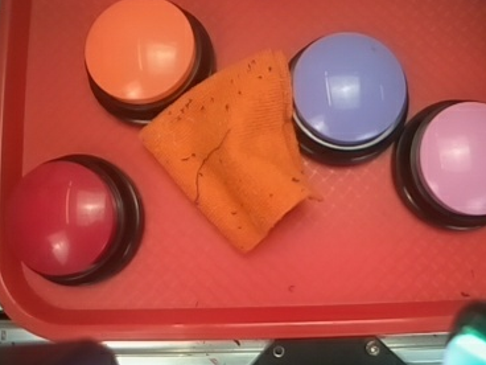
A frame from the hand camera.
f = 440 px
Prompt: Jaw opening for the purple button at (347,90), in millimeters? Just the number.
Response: 68

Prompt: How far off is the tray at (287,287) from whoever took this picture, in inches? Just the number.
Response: 11

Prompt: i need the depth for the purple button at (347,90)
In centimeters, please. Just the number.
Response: 26

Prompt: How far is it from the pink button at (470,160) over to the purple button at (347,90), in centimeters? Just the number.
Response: 8

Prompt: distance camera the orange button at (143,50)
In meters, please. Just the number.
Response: 0.25

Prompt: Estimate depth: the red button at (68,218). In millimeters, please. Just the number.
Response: 239

